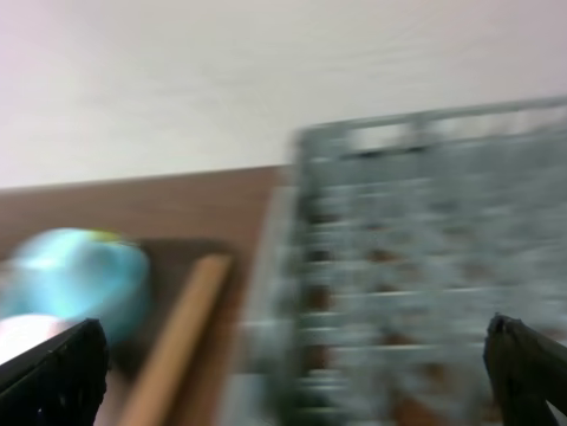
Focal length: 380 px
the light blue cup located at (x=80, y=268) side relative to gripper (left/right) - left
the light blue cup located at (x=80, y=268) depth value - 33 cm
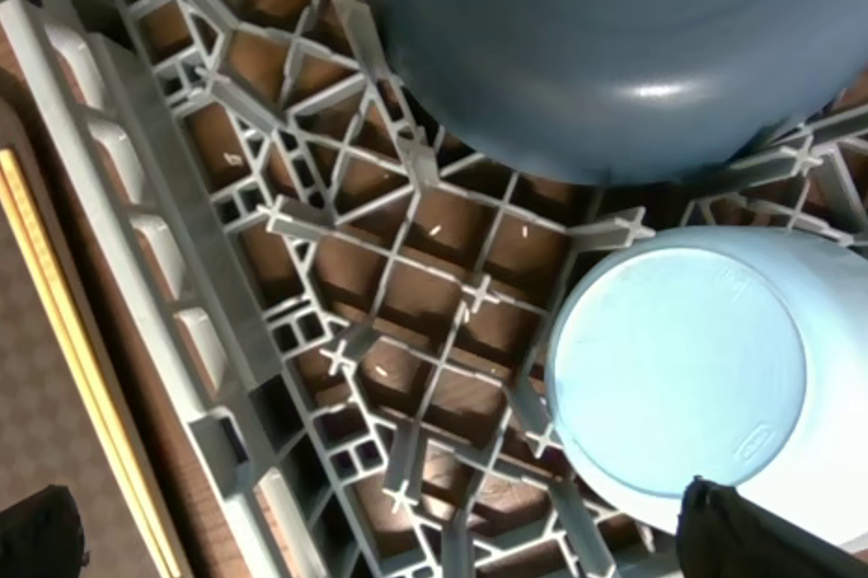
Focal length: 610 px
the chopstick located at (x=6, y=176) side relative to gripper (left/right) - left
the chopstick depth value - 31 cm
